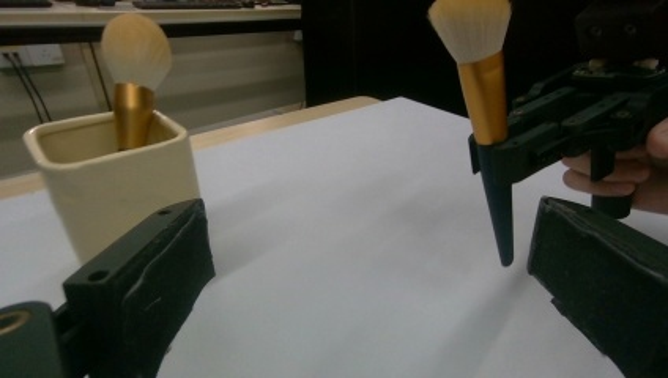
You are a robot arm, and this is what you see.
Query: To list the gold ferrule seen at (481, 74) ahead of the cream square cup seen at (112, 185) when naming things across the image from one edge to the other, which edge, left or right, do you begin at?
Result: Right
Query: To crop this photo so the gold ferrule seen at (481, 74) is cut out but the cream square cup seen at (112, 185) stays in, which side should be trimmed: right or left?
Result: Right
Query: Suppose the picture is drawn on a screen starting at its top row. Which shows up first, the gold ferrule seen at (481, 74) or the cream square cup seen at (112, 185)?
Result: The gold ferrule
